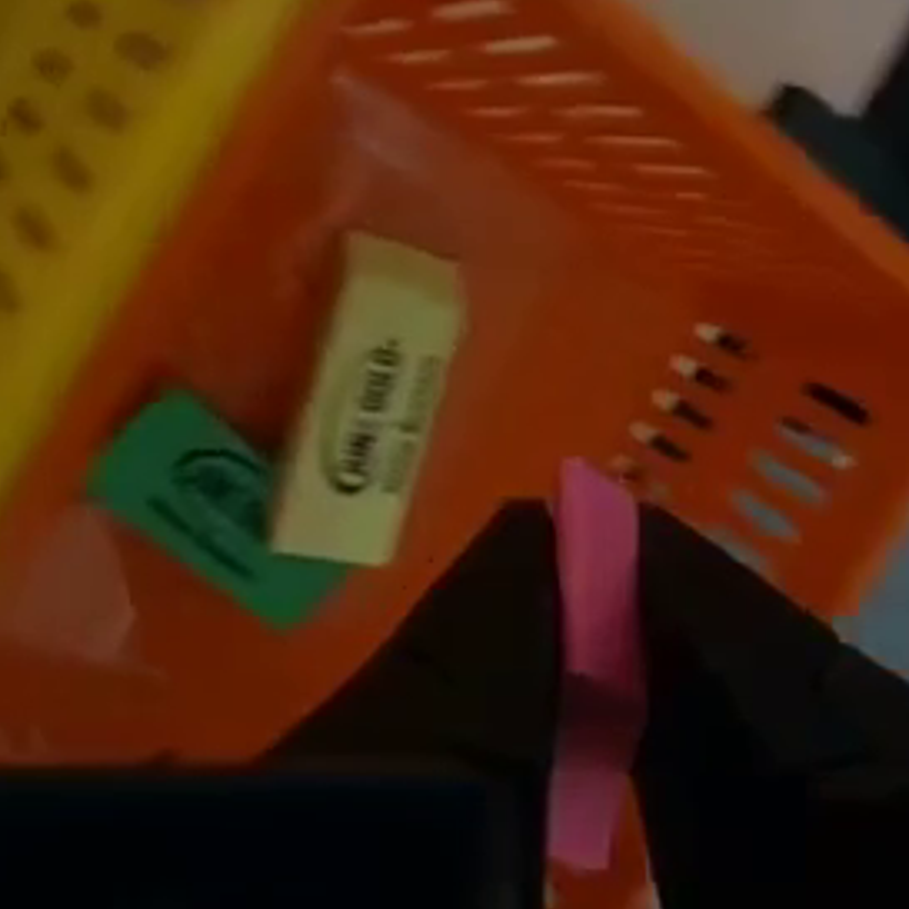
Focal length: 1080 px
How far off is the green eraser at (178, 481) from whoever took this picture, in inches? 6.4 inches, roughly.
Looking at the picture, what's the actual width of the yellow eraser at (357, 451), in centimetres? That'd be about 2.0 centimetres.
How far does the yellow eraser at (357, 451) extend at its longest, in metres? About 0.051 metres, I think.
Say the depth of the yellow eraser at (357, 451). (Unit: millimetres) Approximately 168 millimetres.
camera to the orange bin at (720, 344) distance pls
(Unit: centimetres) Around 19.5 centimetres.
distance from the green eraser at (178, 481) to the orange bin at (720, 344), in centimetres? The distance is about 9.7 centimetres.
